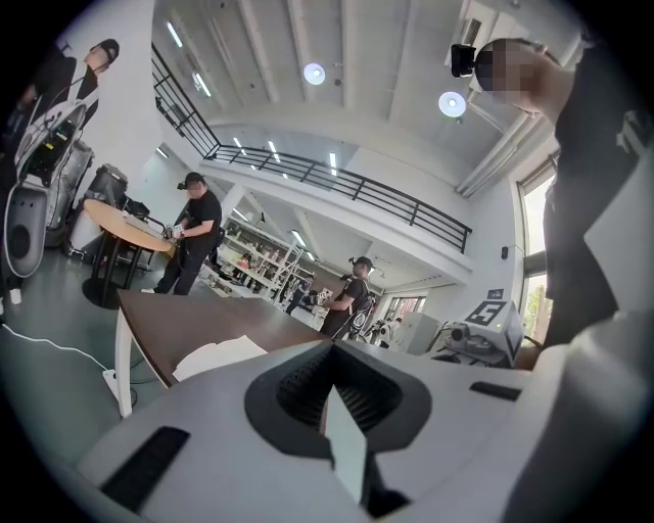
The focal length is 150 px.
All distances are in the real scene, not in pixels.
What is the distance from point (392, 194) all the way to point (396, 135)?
1.680 meters

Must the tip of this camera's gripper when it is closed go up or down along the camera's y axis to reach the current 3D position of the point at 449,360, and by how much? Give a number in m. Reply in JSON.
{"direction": "down", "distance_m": 0.086}

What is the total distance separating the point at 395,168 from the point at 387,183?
25.19 inches

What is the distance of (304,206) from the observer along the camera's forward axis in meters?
2.847

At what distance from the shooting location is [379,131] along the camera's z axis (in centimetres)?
308.1

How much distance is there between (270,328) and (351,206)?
2.419 metres

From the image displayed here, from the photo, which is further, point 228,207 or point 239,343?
point 228,207

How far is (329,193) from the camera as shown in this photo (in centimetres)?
277.3

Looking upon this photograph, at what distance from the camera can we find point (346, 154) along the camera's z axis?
16.499 feet

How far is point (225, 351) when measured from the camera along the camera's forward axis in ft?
1.298

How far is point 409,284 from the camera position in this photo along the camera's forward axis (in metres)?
4.773

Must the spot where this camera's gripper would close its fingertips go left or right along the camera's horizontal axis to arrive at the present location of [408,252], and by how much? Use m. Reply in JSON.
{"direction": "right", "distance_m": 1.406}

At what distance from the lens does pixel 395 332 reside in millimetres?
3390

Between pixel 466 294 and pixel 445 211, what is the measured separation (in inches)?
73.33

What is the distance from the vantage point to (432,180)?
313.6 cm

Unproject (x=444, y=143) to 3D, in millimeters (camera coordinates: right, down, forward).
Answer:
(2728, -2787, 2525)

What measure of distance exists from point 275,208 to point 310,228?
126.5 cm

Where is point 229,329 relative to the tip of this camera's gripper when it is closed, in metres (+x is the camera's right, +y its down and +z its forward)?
(-0.460, 0.257, 0.505)

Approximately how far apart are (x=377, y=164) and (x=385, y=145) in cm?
66.3

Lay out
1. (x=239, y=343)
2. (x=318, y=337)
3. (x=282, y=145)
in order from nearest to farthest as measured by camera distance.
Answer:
(x=239, y=343) < (x=318, y=337) < (x=282, y=145)

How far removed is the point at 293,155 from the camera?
345.7cm

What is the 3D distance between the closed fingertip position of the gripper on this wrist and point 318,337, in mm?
1231

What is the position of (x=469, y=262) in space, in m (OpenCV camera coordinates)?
(2.661, -0.017, 2.270)

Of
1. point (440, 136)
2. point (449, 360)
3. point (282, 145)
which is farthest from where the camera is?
point (282, 145)

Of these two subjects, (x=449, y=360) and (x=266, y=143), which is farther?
(x=266, y=143)

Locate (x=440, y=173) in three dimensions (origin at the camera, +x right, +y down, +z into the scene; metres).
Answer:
(2.880, -2.271, 3.040)

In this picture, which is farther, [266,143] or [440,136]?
[266,143]
